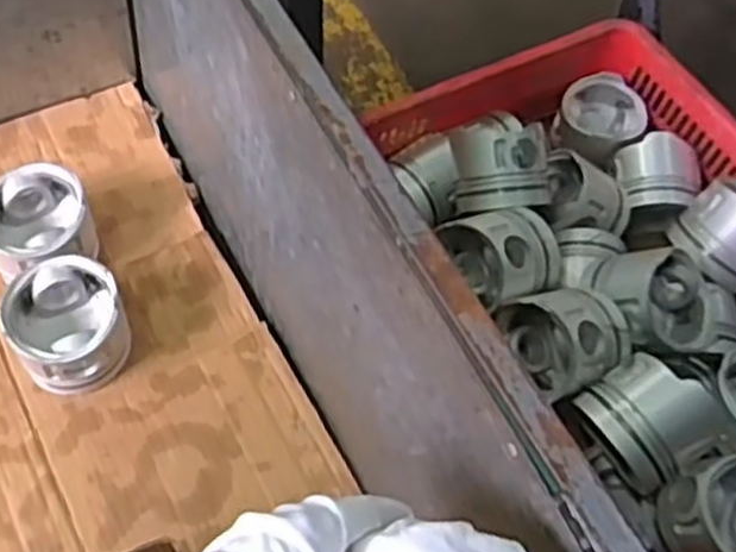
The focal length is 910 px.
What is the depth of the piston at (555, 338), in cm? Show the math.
Endpoints: (521, 364), (617, 306)
Real size ≈ 11.3 cm
Size in the image = √((617 - 521)² + (364 - 306)²) = 112 px
Depth = focal length · real size / size in the image = 910 · 11.3 / 112 = 91.8 cm
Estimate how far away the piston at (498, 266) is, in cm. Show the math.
Endpoints: (460, 271), (554, 233)
Real size ≈ 10.7 cm
Size in the image = √((554 - 460)² + (271 - 233)²) = 101 px
Depth = focal length · real size / size in the image = 910 · 10.7 / 101 = 96.4 cm
